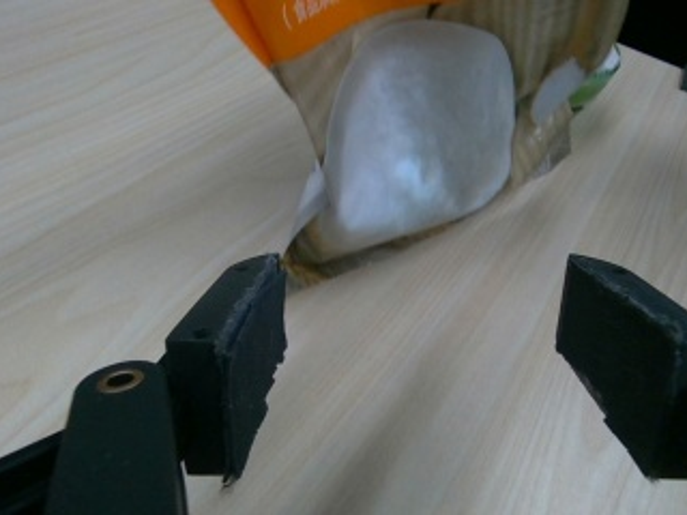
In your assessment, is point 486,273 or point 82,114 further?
point 82,114

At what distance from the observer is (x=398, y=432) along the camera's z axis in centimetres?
15.9

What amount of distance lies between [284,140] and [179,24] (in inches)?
5.45

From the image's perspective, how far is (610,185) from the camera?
0.831 feet

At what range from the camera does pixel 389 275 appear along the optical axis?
0.661ft

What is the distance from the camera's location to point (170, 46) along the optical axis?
0.991 ft

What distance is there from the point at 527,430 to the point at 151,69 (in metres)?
0.277

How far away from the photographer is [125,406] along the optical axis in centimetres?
6.4

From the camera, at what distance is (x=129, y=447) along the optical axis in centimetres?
5.7

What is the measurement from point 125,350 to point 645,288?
0.534 ft

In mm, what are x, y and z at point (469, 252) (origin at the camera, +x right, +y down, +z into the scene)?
(59, -2, 213)

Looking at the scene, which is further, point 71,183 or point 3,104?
point 3,104

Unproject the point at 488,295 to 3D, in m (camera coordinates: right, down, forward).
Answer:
(0.063, 0.016, 0.199)

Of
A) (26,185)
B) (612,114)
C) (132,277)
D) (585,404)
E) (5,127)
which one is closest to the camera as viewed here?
(585,404)

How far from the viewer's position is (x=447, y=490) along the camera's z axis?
14.8 centimetres

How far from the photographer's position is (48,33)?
298 millimetres

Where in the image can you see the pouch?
(421, 129)

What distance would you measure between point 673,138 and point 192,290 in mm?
310
